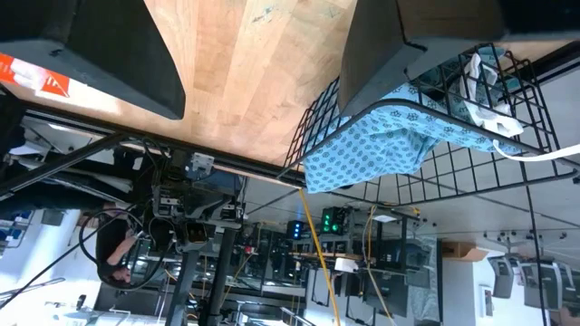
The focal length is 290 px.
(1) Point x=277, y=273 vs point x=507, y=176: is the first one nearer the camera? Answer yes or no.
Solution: no
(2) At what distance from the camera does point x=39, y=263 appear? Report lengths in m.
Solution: 4.20
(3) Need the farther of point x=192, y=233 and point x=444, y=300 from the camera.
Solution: point x=444, y=300
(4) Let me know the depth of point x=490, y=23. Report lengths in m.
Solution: 0.04
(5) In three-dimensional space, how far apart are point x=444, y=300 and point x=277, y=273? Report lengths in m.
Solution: 3.15
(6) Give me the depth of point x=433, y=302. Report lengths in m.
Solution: 4.70
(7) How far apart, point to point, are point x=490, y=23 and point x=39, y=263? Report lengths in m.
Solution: 5.71
